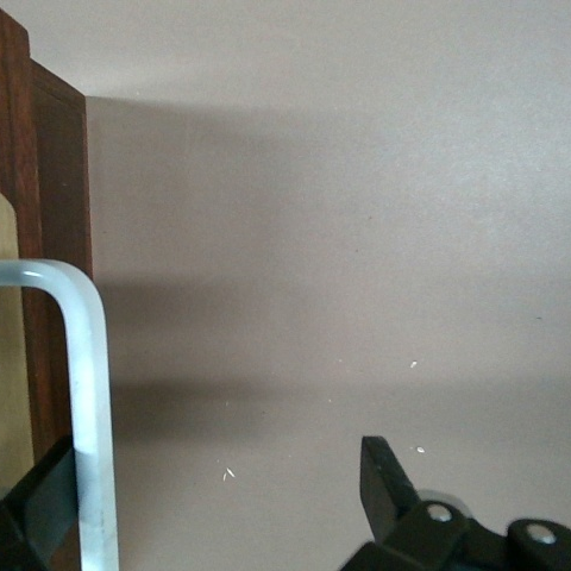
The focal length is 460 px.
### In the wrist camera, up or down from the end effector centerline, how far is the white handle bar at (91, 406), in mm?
31 millimetres up in the wrist view.

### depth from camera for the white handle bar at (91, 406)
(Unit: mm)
Close to 133 millimetres.

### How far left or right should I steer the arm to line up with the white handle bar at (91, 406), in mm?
Maybe 37 millimetres to the left.

